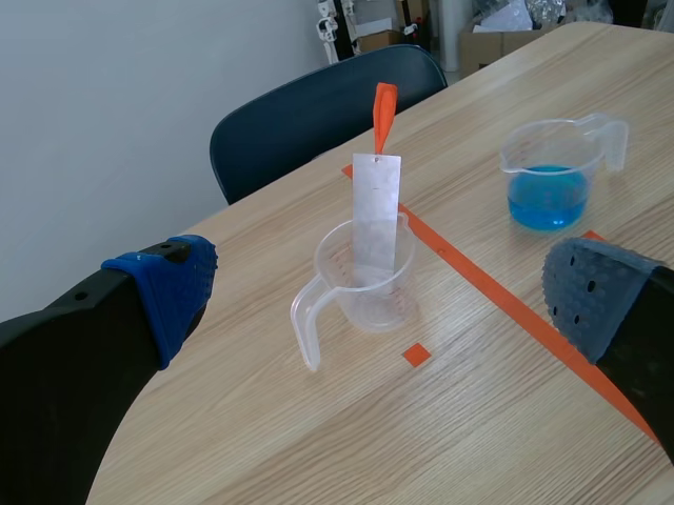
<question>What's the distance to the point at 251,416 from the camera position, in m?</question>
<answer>Looks like 0.39 meters.</answer>
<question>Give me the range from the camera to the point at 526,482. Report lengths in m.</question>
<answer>Roughly 0.29 meters from the viewpoint.</answer>
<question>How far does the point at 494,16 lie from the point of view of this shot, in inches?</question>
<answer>Estimated at 80 inches.</answer>
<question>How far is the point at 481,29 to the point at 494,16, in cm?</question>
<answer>Approximately 9 centimeters.</answer>
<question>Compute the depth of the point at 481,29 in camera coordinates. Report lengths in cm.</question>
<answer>Somewhere near 205 centimeters.</answer>
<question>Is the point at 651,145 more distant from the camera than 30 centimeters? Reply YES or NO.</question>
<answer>YES</answer>
